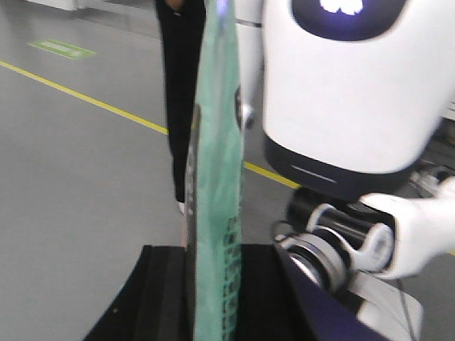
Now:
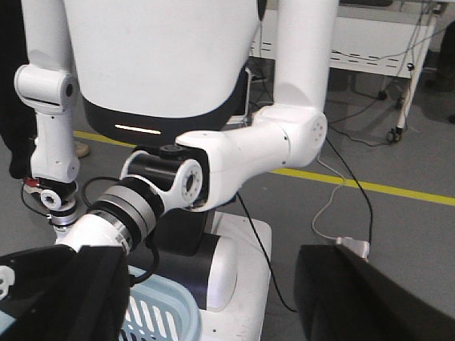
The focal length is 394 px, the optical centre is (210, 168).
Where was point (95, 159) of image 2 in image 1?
hidden
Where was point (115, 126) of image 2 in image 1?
[291, 166]
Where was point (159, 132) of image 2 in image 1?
[335, 181]
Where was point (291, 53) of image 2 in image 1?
out of view
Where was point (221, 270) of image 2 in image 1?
hidden
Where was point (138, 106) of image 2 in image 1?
[320, 153]
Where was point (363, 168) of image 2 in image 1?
out of view
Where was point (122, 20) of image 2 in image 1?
[325, 74]
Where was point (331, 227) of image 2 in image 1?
out of view
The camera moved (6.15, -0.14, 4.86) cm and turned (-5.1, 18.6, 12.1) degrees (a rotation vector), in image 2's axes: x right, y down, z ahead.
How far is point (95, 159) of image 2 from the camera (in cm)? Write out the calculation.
In image 1: hidden, so can't triangulate
Depth by eye ≈ 198.2 cm
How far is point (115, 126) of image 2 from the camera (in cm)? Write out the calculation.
In image 1: (291, 166)
Lens distortion: small
Corrected for the turn = (291, 166) rotated by (5.1, -18.6, -12.1) degrees = (157, 128)
Shift in x = 157 - 115 = 42 px
Pixels from centre = 157 - 210 = -53 px
Depth = (focal length × move right - pixels from centre × move ahead) / shift = (394 × 6.15 - (-53) × 4.86) / 42 = (2423.1 - (-257.58)) / 42 = 2680.68 / 42 = 63.8 cm
